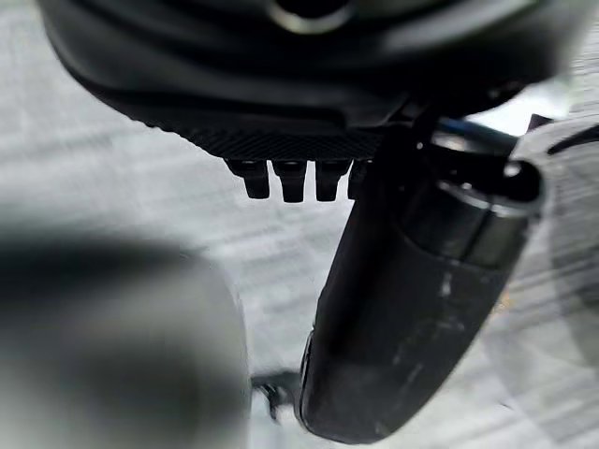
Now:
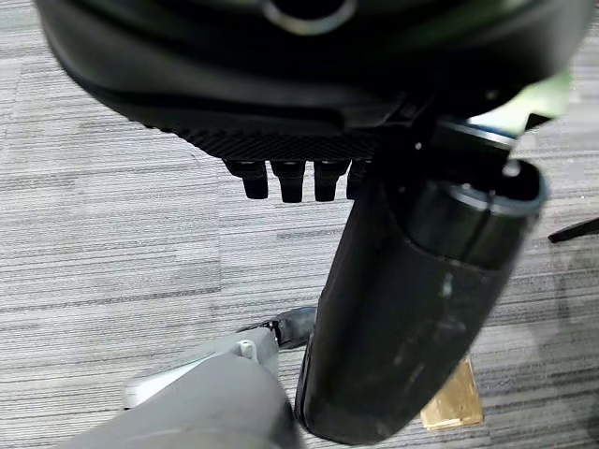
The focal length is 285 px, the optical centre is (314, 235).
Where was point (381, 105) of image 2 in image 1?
on the gripper
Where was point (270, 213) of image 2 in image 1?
hidden
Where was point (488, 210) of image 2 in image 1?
on the gripper
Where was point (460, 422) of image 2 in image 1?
hidden
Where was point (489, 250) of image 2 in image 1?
on the gripper
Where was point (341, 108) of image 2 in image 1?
on the gripper
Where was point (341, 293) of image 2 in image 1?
on the gripper
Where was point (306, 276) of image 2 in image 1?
hidden
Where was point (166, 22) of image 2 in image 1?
on the gripper
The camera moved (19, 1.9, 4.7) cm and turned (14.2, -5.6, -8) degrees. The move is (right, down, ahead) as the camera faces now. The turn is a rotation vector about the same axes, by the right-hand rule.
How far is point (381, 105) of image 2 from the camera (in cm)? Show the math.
Same point in image 1: it moves with the camera, so can't triangulate
Depth ~ 5.1 cm
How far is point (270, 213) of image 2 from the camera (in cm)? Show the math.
Same point in image 1: hidden, so can't triangulate
Depth ~ 63.3 cm
